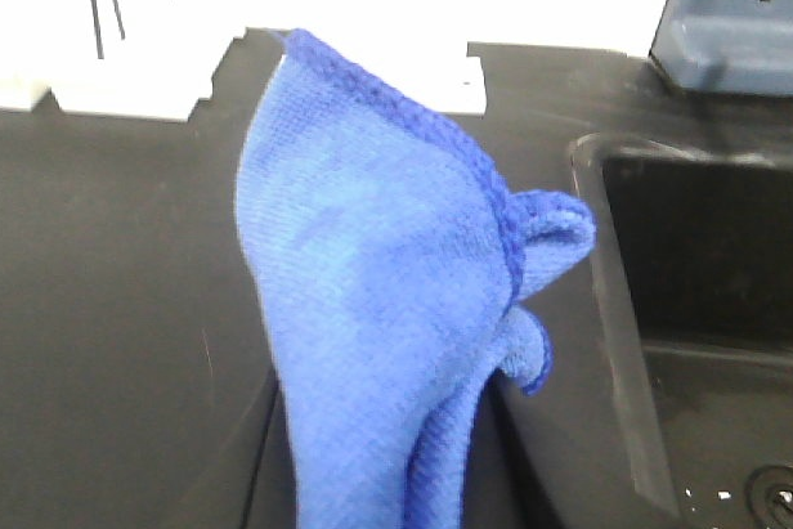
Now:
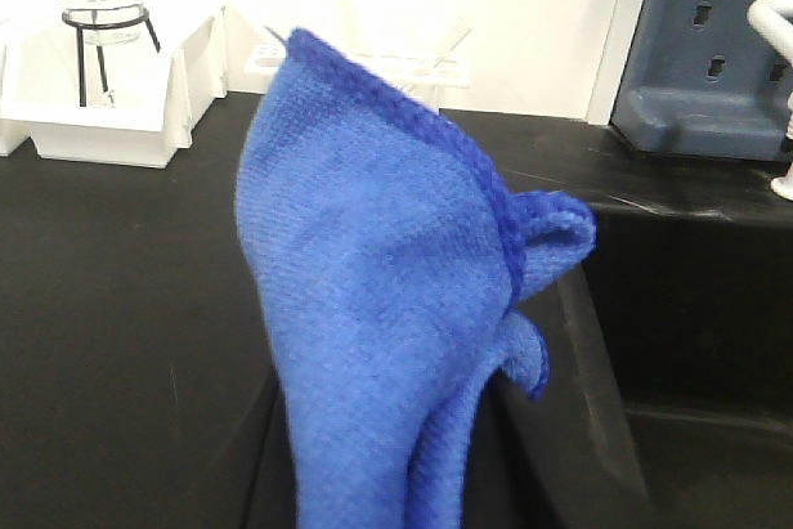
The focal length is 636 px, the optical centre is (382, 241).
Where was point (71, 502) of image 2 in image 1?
[116, 472]
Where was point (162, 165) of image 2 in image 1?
[184, 118]
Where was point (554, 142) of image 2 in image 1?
[588, 78]
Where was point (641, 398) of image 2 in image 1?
[669, 338]
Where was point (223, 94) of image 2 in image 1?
[242, 33]
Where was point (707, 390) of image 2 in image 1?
[737, 331]
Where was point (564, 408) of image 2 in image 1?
[588, 376]
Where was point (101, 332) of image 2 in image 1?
[134, 300]
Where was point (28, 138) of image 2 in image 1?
[49, 91]
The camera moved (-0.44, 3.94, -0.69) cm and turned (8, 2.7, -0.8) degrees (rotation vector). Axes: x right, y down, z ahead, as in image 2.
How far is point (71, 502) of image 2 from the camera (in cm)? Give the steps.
Same point in image 1: (116, 472)
Lens distortion: small
Corrected for the turn = (116, 472) rotated by (-8, -2.7, 0.8) degrees = (57, 581)
Disparity in y = 581 - 502 = 79 px
Pixels from centre = 581 - 241 = 340 px
Depth = (focal length · move down - pixels from centre · move ahead) / disparity = (636 · 3.94 - 340 · (-0.69)) / 79 = (2505.84 - (-234.6)) / 79 = 2740.44 / 79 = 34.7 cm
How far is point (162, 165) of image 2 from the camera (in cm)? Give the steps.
Same point in image 1: (184, 118)
Lens distortion: small
Corrected for the turn = (184, 118) rotated by (-8, -2.7, 0.8) degrees = (155, 204)
Disparity in y = 204 - 165 = 39 px
Pixels from centre = 204 - 241 = -37 px
Depth = (focal length · move down - pixels from centre · move ahead) / disparity = (636 · 3.94 - (-37) · (-0.69)) / 39 = (2505.84 - 25.53) / 39 = 2480.31 / 39 = 63.6 cm
